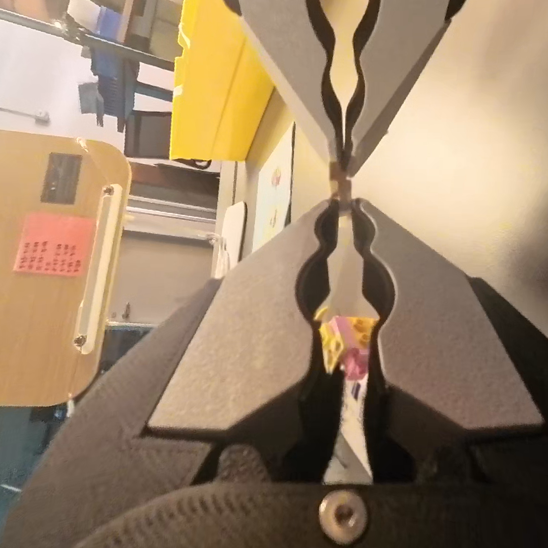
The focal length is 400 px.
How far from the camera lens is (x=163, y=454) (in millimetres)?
67

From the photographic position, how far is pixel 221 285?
0.10 m

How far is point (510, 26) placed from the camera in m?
0.13

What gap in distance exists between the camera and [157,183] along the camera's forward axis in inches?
122.94

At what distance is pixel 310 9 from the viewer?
10.4cm

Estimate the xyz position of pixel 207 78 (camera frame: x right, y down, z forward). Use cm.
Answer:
(-7.1, -22.5, 46.3)

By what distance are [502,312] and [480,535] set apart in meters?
0.05

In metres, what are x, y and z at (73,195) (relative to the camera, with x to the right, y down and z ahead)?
(-0.255, -0.108, 0.584)

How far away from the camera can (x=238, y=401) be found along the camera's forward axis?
0.236 ft

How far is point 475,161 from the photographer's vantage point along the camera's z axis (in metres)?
0.14

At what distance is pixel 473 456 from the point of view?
58mm

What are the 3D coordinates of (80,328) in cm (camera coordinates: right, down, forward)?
(-22.1, 6.2, 53.8)

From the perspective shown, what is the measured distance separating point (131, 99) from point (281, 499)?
2837mm

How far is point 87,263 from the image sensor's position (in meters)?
0.57
